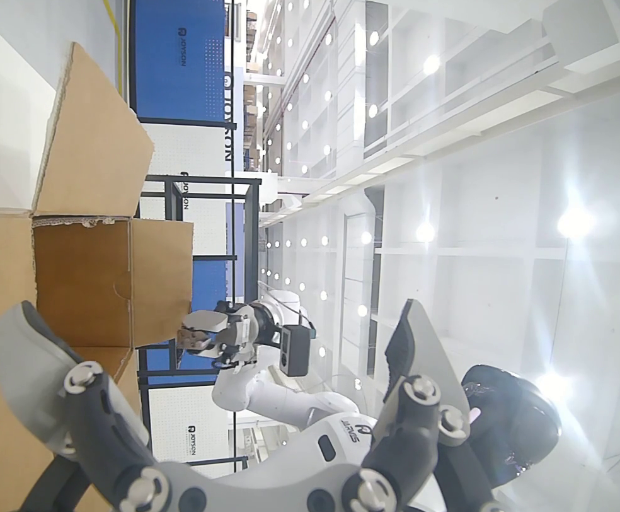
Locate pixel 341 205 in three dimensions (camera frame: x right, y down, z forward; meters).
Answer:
(0.662, -1.081, 6.953)

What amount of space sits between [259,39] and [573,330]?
23.544 feet

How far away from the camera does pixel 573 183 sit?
3.854 m

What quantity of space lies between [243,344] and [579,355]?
4.475m

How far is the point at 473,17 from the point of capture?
3.662 m

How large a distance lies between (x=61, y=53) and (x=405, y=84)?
191.53 inches

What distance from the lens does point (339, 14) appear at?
5702mm

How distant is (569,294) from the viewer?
369.8 centimetres

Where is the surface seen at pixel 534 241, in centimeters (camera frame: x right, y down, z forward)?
(272.8, -17.2, 407.4)

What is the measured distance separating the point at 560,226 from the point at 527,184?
0.684 metres

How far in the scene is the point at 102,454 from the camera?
0.058 meters

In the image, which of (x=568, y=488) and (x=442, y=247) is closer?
(x=568, y=488)

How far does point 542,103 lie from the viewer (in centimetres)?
425.2

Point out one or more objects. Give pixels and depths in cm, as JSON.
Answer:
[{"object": "box", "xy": [81, 280], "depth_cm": 44.1}]

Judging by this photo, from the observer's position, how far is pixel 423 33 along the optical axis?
4.879 metres

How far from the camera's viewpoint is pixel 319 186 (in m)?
7.025

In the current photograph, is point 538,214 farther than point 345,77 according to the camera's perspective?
No

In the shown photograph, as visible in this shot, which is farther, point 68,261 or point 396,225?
point 396,225
